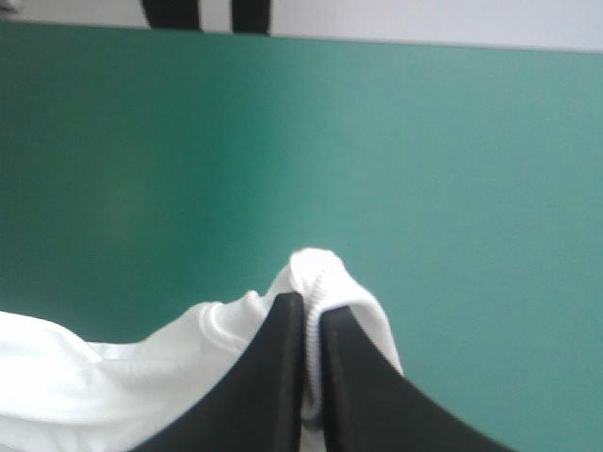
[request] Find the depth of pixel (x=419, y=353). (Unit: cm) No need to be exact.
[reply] 44 centimeters
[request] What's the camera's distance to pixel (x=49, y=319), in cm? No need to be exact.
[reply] 47 centimeters
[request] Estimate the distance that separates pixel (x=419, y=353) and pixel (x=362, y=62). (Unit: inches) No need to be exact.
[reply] 15 inches
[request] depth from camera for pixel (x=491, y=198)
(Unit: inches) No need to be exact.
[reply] 20 inches
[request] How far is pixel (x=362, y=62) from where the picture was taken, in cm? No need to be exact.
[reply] 63 centimeters
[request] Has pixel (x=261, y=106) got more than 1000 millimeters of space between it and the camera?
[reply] No
